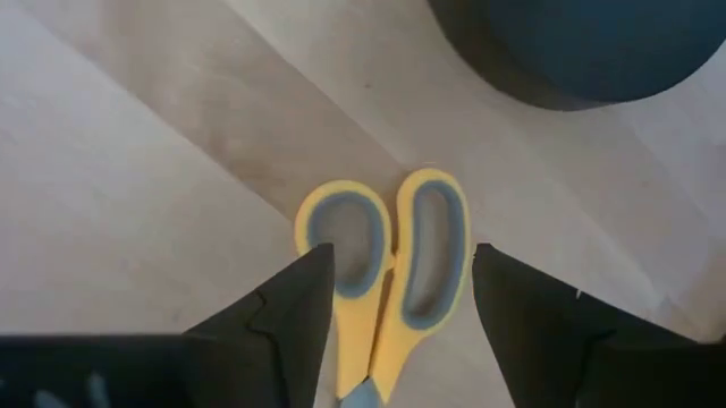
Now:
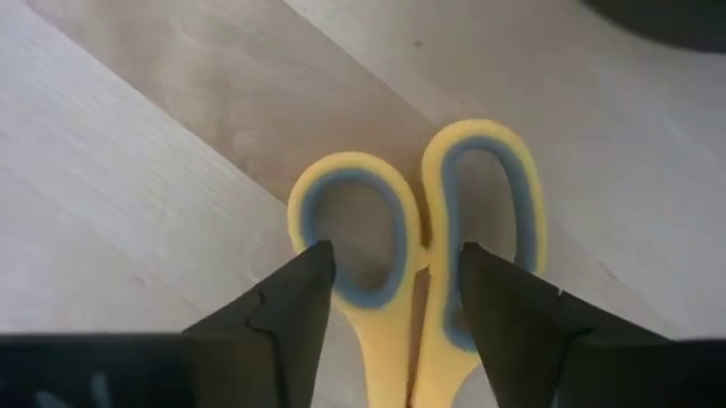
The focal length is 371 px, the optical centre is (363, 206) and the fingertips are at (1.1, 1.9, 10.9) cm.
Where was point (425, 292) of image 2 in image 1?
[389, 287]
